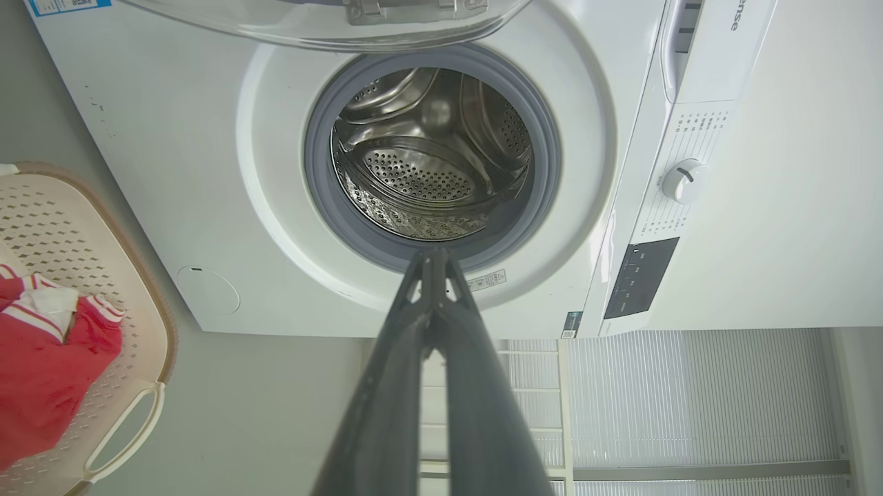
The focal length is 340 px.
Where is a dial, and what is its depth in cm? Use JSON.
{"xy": [685, 180], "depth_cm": 43.1}
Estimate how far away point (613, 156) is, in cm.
42.5
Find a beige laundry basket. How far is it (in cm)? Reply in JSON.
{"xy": [65, 240], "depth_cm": 36.4}
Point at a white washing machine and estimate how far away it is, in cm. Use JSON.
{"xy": [332, 135], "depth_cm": 45.6}
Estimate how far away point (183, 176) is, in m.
0.463
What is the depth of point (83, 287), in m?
0.400
